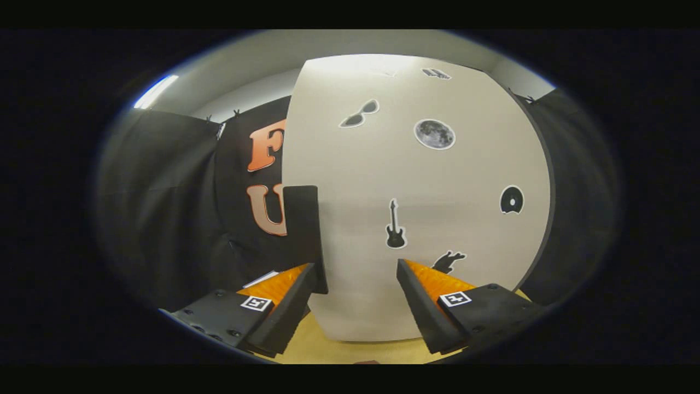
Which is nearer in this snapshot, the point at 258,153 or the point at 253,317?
the point at 253,317

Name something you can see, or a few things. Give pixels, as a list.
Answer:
- yellow wooden tabletop (350, 351)
- black upright handle (302, 224)

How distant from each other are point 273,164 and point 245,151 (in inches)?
11.68

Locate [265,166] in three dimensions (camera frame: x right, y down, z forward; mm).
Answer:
(-508, -251, 921)

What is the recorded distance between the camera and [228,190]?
977 millimetres

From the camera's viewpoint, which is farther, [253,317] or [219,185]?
[219,185]

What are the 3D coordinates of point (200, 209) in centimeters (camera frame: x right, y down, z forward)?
(-100.2, 3.8, 84.9)

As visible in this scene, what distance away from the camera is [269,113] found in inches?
37.43

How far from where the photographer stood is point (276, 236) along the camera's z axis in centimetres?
87.4

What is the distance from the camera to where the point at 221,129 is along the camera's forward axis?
1.025 m

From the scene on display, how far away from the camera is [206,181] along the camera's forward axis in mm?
918

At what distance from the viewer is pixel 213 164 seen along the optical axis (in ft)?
3.202

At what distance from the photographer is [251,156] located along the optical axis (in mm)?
954

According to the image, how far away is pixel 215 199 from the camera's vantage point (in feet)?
3.184

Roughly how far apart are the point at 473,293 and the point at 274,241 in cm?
95.8

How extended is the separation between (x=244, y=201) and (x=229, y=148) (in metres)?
0.492

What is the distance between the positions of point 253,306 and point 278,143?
1.029m

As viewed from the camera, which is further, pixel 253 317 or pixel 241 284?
pixel 241 284
